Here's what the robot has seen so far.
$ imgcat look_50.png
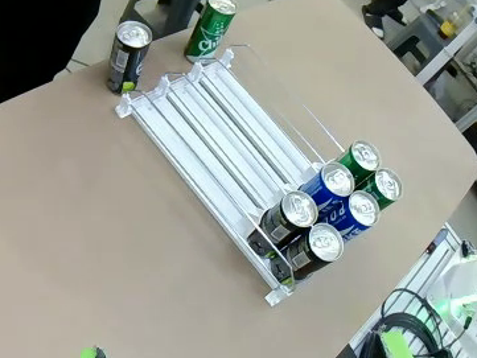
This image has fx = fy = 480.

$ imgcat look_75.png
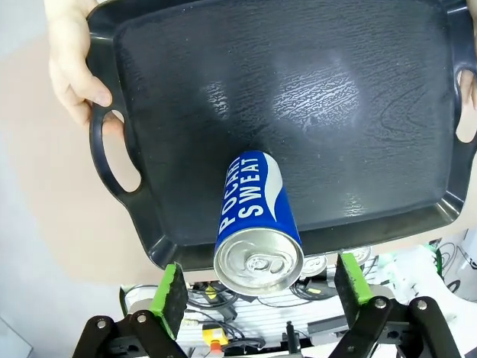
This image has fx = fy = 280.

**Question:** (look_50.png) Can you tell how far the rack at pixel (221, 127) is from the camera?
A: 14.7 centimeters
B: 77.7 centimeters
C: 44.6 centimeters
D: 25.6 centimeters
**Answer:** B

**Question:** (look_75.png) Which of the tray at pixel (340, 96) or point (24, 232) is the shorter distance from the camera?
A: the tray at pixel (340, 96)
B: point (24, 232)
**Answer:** A

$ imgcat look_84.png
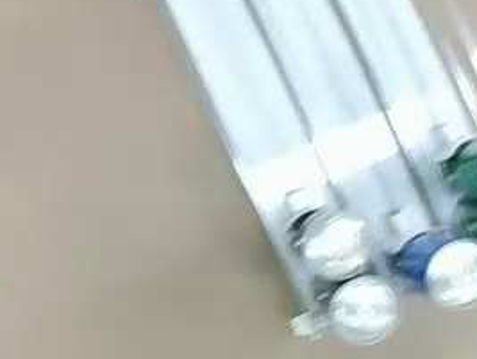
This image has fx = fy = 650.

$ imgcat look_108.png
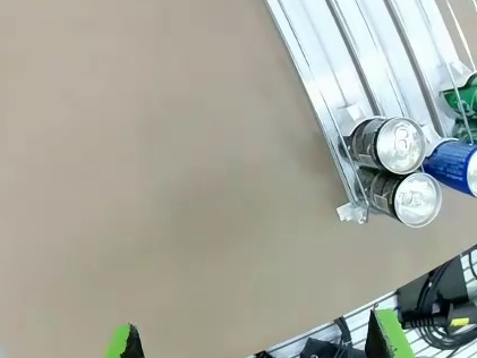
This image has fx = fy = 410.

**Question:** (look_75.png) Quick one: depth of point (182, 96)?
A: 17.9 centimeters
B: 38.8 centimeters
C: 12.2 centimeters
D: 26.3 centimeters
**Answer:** D

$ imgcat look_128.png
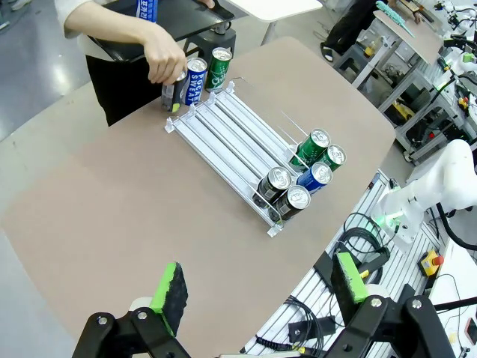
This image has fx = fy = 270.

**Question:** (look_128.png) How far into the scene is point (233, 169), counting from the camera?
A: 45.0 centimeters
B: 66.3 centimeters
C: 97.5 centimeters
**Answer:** B

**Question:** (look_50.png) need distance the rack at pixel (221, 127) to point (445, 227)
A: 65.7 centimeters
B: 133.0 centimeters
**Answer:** A

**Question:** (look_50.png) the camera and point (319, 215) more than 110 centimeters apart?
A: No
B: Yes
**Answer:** A

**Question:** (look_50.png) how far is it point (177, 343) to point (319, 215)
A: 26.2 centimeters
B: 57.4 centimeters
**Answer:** A

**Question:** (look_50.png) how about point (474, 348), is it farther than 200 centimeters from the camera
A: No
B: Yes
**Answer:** A

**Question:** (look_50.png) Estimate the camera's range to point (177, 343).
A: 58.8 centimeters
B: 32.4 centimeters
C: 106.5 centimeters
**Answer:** A

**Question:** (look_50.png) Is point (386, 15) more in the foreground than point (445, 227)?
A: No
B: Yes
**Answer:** A

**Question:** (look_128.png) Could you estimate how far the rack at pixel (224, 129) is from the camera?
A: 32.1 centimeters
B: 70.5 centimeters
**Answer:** B

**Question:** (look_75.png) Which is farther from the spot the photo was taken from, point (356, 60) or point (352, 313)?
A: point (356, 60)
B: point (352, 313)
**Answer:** A

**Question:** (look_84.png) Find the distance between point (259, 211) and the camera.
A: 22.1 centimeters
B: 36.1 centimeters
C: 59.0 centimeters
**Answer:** C

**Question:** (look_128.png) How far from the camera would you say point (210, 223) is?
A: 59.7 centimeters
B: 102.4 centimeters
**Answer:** A

